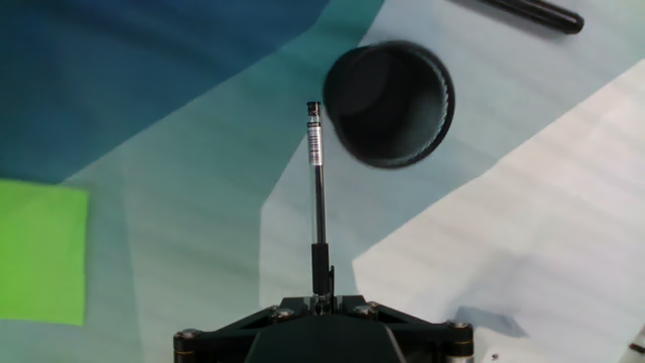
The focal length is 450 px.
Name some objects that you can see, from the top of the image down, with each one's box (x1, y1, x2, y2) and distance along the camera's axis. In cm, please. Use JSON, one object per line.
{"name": "black cylindrical cup", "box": [324, 41, 455, 168], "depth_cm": 42.1}
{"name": "green sticky note", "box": [0, 180, 88, 326], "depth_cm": 41.9}

